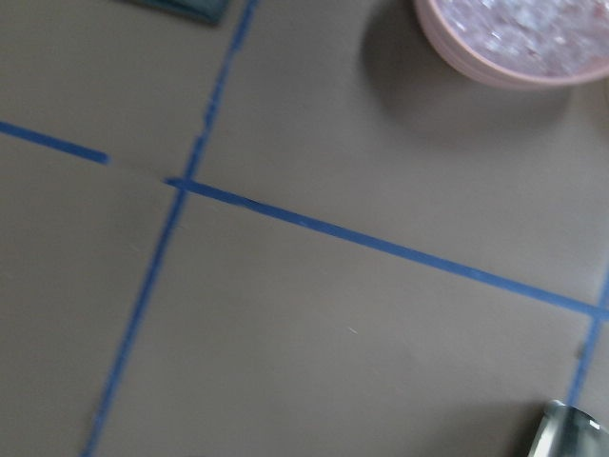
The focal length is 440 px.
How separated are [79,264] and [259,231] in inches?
6.33

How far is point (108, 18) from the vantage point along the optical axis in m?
0.395

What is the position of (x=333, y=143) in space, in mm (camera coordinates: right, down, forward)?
(25, -77, 402)

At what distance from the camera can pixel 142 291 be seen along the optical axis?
1.275ft

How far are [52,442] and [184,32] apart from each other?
1.247 feet

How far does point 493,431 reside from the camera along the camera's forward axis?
15.34 inches

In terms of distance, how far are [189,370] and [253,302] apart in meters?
0.082

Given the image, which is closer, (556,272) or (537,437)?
(537,437)

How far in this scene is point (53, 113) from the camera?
0.391 m

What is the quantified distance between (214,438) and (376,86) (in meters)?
0.350

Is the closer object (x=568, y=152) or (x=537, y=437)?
(x=537, y=437)

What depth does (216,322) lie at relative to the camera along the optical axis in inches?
15.48

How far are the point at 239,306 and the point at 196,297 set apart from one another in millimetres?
39

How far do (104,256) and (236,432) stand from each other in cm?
19.6

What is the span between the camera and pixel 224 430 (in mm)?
392

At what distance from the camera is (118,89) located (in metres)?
0.394

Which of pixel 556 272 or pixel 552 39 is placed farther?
pixel 556 272

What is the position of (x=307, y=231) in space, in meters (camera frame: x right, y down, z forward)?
(0.002, 0.004, 0.398)

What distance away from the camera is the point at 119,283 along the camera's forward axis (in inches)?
15.34

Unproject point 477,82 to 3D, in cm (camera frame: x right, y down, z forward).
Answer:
(15.9, -13.4, 40.7)

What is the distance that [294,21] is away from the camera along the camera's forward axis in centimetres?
40.0
